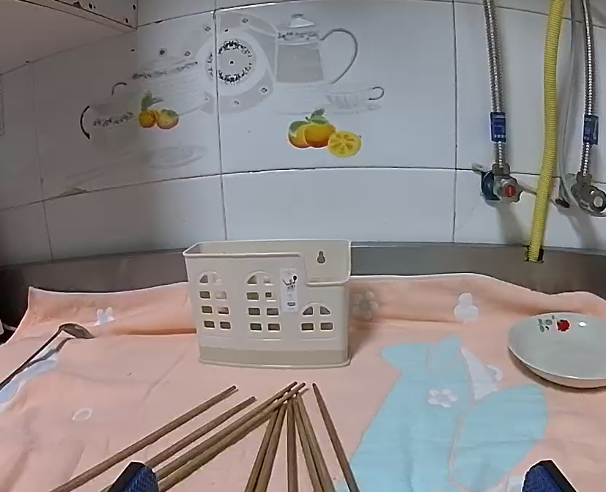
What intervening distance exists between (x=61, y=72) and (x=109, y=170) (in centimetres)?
20.1

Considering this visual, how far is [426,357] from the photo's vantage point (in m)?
0.54

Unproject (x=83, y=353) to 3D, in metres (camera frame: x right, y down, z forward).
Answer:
(-0.319, 0.141, 0.582)

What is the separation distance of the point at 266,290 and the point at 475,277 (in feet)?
0.99

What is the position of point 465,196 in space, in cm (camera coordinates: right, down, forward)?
(23.0, -7.7, 61.9)

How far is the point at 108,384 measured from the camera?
0.51 metres

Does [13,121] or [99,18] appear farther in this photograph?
[13,121]

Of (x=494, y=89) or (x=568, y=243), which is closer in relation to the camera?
(x=494, y=89)

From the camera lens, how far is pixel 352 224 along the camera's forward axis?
2.131ft

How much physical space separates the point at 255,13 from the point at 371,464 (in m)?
0.59

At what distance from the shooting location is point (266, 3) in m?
0.58

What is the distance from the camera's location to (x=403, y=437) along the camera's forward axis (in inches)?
15.32

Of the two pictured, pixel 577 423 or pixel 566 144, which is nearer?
pixel 577 423

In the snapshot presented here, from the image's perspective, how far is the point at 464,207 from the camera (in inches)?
24.50

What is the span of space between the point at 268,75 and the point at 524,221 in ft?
1.39

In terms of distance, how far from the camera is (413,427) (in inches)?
15.84

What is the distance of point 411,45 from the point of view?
22.68 inches

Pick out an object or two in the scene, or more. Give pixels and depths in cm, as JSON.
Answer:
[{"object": "small white dish", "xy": [574, 349], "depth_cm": 50.7}]
